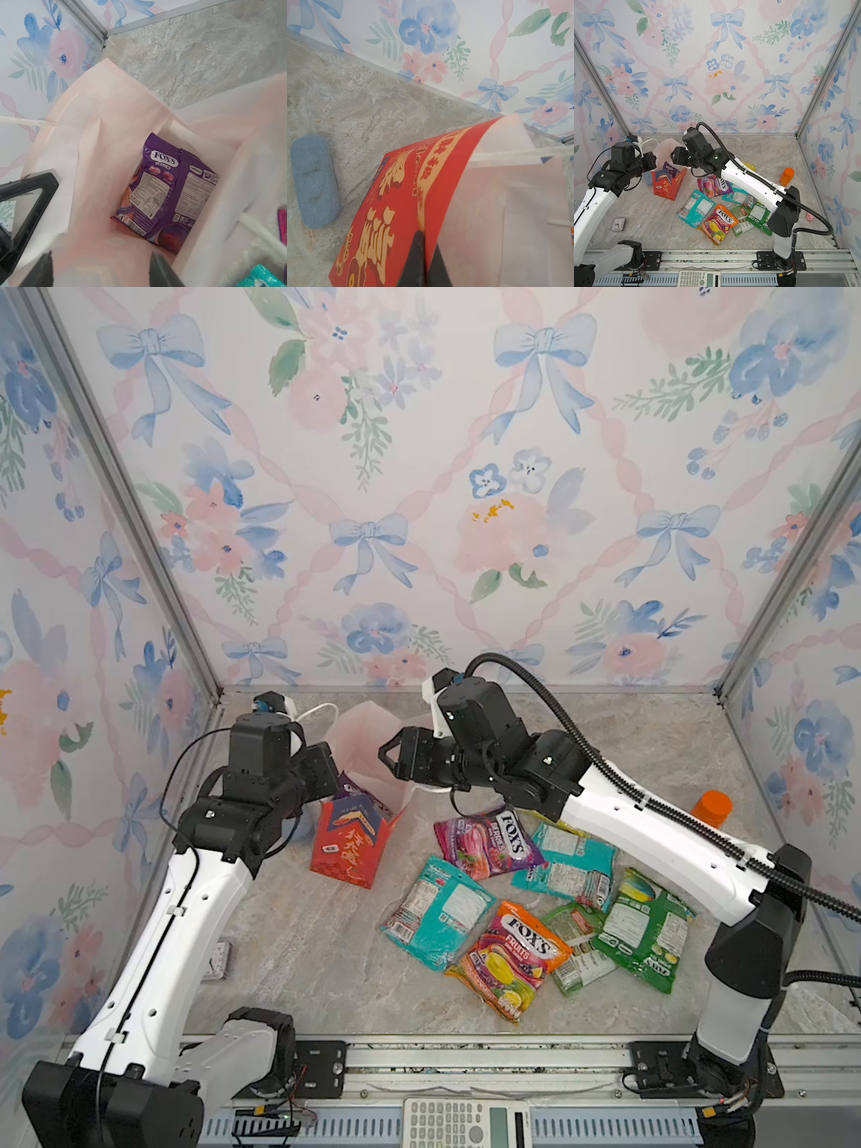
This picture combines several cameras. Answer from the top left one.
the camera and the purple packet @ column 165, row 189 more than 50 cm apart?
No

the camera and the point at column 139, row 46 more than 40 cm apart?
Yes

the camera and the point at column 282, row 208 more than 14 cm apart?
Yes

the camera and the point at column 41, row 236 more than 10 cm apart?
Yes

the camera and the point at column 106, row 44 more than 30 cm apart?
Yes

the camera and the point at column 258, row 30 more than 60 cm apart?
No

